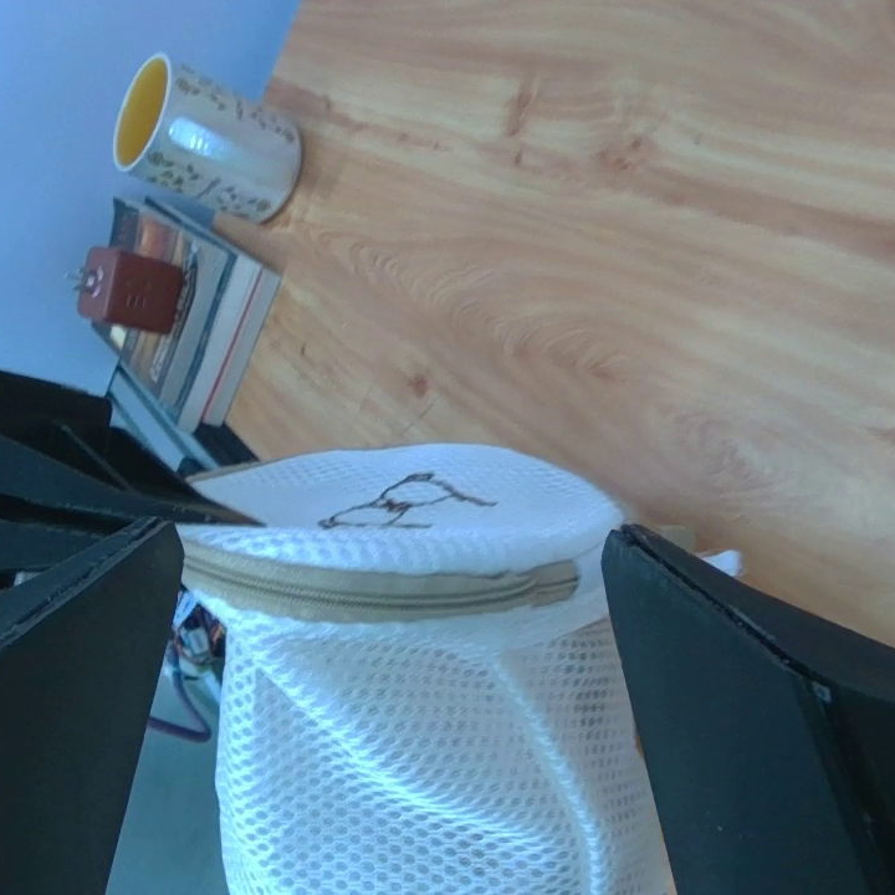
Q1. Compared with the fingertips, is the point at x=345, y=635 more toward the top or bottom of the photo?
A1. The point at x=345, y=635 is nearer the bottom of the photo than the fingertips.

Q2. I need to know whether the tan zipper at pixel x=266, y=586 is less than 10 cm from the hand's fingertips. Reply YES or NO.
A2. YES

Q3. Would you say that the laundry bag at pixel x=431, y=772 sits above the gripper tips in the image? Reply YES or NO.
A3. NO.

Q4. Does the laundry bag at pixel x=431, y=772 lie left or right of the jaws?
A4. To center on the laundry bag at pixel x=431, y=772, the arm must translate right.

